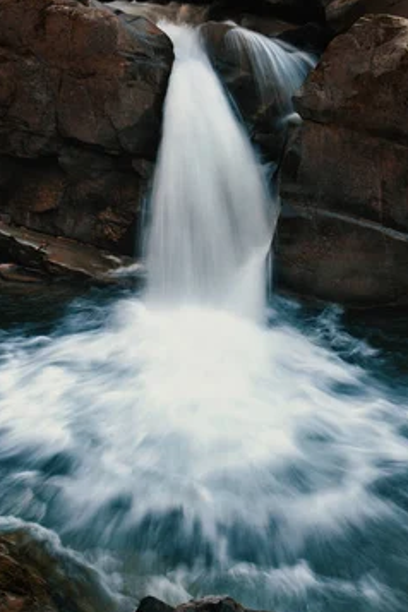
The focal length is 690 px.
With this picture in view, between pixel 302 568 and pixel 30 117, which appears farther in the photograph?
pixel 30 117

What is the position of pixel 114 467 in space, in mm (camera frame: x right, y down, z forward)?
(-835, 1488, 6397)

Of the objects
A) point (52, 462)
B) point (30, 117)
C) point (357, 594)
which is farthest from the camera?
point (30, 117)

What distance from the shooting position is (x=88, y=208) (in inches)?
417

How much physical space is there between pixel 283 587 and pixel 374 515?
1282 millimetres

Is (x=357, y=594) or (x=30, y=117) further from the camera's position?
(x=30, y=117)

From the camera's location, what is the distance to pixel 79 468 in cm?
636

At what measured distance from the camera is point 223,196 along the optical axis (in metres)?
10.6

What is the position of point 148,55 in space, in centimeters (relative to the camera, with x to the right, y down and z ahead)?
(-82, -368, 1004)

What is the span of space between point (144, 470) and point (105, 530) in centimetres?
89

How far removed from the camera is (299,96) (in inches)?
365

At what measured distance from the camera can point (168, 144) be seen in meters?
10.4

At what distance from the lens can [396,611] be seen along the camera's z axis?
193 inches

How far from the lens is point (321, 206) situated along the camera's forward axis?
938 cm

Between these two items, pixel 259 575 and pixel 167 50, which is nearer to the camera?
pixel 259 575

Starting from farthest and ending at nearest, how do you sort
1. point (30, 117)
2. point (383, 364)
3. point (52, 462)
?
point (30, 117) > point (383, 364) > point (52, 462)

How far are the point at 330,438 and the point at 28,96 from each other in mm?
6618

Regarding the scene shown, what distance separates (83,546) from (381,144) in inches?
245

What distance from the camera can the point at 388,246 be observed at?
9092 millimetres

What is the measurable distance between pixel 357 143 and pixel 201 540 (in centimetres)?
573

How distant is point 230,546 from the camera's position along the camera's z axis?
5.42 meters

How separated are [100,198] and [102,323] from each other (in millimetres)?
2162

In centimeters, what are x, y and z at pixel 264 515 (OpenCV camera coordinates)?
(50, 173, 579)
